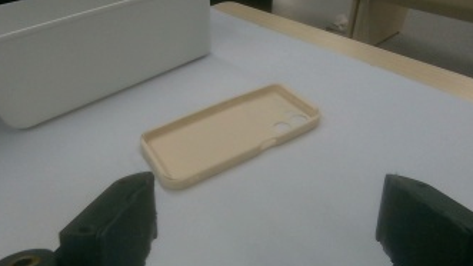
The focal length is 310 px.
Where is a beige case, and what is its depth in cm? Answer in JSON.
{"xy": [233, 132], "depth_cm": 30.8}
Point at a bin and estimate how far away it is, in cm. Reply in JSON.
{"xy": [77, 46], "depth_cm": 31.2}
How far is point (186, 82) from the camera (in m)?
0.383
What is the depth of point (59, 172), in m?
0.281
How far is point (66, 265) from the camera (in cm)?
6.4
